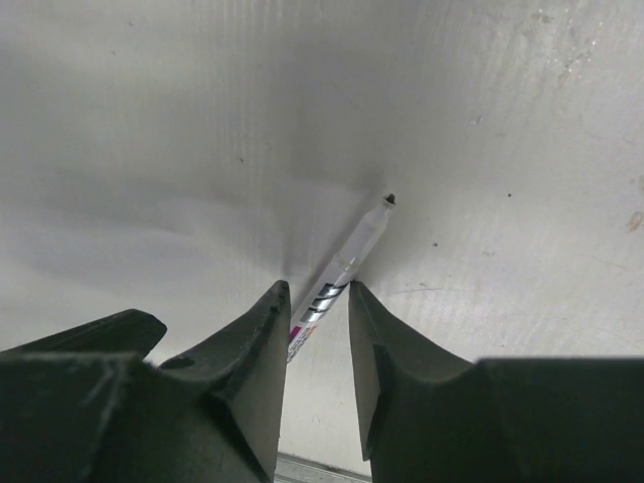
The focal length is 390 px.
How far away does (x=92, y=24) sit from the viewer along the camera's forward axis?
115 mm

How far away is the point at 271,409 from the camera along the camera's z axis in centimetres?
9.6

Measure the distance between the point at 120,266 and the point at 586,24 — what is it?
0.182 m

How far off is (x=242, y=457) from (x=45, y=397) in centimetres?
4.6

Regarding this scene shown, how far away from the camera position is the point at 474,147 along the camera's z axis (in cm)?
11.3

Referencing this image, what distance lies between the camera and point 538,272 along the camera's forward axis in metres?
0.131

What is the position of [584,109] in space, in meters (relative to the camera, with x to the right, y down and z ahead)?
(0.068, -0.035, 0.101)

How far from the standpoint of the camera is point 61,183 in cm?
15.2

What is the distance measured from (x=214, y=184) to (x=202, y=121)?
0.073ft

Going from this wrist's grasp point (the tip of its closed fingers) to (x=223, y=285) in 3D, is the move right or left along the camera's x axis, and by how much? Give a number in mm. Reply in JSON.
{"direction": "left", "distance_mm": 41}

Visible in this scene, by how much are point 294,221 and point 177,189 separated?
0.146 feet

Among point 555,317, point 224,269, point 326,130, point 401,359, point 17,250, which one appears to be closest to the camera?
point 401,359

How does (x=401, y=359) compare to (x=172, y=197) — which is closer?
(x=401, y=359)

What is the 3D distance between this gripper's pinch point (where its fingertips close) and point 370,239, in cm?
2.9

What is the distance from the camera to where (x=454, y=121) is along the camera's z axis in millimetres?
110

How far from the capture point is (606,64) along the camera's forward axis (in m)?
0.095

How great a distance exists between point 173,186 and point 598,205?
0.455 ft

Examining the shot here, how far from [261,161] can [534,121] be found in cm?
8.2

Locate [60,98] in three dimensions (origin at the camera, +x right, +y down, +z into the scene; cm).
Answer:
(-8.9, -5.0, 13.1)

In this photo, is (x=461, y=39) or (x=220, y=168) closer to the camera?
(x=461, y=39)

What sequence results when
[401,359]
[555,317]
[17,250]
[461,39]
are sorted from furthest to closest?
[17,250] → [555,317] → [461,39] → [401,359]

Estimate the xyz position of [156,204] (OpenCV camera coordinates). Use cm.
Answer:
(-6.4, -1.5, 14.8)

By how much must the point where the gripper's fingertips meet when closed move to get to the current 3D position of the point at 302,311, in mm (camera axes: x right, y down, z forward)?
(-7, 10, 13)

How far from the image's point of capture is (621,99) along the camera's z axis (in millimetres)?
99

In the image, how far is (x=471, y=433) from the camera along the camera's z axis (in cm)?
3.7

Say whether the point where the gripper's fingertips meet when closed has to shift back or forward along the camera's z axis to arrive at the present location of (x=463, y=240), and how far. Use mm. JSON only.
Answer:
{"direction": "back", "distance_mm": 19}

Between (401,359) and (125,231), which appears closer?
(401,359)
